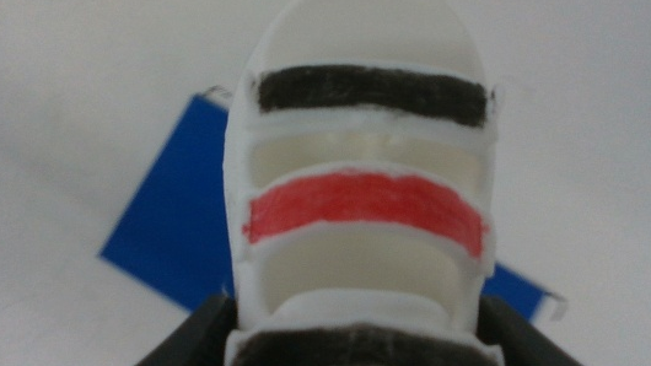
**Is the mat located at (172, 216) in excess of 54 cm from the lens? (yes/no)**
no

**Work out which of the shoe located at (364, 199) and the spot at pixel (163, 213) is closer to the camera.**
the shoe located at (364, 199)

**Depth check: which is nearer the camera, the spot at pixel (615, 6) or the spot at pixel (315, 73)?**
the spot at pixel (315, 73)

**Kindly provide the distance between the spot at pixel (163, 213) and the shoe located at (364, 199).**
roughly 19.9 cm

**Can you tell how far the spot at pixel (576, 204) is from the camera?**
roughly 26.9 cm

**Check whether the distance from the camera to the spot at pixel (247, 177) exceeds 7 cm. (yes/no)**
yes

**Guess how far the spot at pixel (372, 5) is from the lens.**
roughly 12.6 cm

